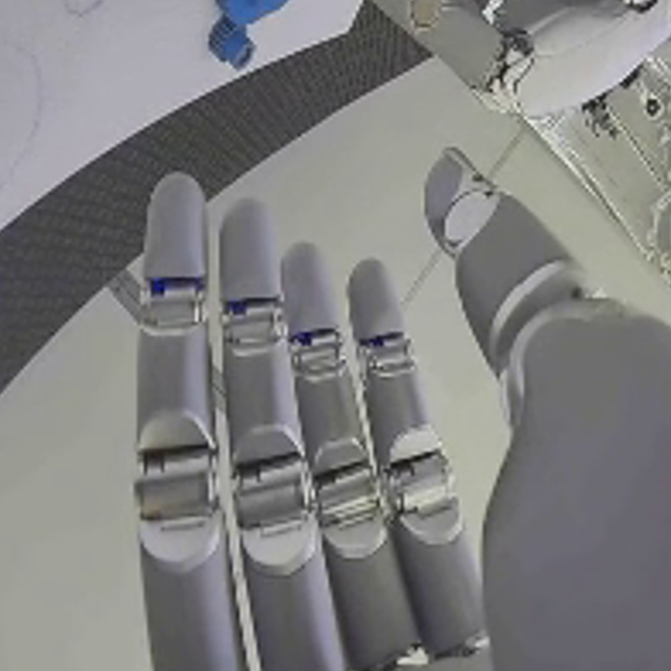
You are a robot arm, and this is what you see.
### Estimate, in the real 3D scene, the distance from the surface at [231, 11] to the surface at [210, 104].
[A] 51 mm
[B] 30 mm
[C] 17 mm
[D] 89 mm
D

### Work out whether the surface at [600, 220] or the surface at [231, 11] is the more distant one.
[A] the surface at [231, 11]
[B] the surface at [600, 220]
B

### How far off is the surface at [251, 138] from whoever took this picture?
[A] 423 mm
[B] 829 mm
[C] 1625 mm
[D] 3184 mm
A

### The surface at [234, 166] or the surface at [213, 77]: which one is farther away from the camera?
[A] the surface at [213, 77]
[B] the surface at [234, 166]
B

